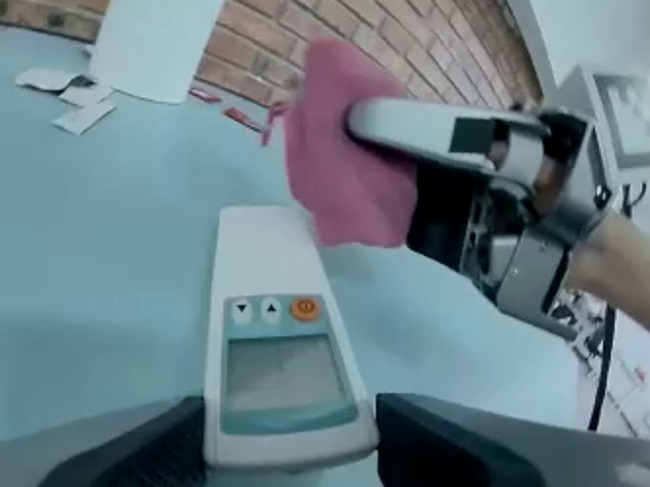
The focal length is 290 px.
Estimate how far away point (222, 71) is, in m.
0.556
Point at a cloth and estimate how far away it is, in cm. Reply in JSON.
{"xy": [339, 143], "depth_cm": 16.3}
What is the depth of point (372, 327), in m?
0.193
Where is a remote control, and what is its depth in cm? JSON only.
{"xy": [271, 347], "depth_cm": 10.1}
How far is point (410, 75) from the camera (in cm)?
73.8
